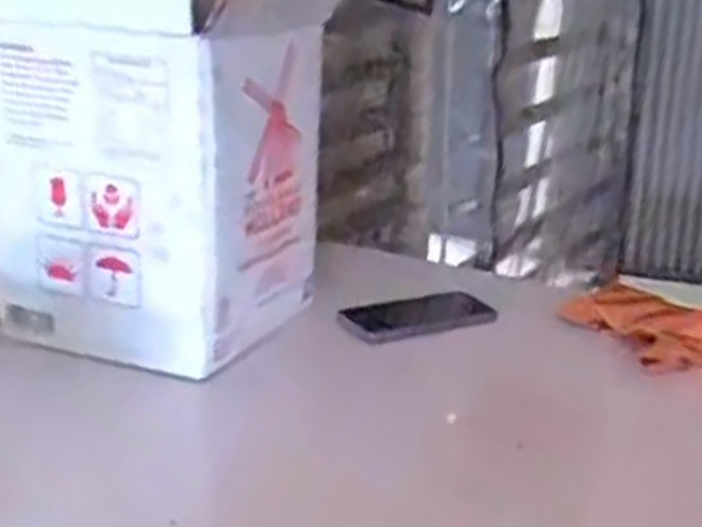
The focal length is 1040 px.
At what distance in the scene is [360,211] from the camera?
1912mm

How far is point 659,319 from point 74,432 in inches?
23.87

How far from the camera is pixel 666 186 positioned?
111.42 inches

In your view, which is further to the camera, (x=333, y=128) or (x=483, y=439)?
(x=333, y=128)

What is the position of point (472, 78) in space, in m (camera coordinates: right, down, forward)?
(0.143, -0.218, 1.222)

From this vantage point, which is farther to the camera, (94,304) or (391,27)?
(391,27)

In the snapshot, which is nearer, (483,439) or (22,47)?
(22,47)

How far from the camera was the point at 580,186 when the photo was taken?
1849 mm

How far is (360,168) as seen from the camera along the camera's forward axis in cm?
186.2

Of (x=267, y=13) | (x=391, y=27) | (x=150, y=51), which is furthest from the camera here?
(x=391, y=27)

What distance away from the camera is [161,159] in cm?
92.7

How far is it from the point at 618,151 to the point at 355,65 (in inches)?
20.85

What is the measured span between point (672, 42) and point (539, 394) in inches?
62.10

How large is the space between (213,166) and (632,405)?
1.607 feet

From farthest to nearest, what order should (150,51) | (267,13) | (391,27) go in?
(391,27)
(267,13)
(150,51)

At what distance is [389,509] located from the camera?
3.358ft

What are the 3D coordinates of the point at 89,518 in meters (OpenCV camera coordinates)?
(-0.247, 0.242, 1.006)

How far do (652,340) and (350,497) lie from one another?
0.35m

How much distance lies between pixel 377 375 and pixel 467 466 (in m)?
0.13

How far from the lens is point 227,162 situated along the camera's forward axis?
948mm

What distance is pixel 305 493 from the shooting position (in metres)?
1.02

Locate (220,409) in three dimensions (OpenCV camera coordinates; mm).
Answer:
(-125, 140, 1015)

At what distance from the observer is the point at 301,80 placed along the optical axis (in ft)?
3.50
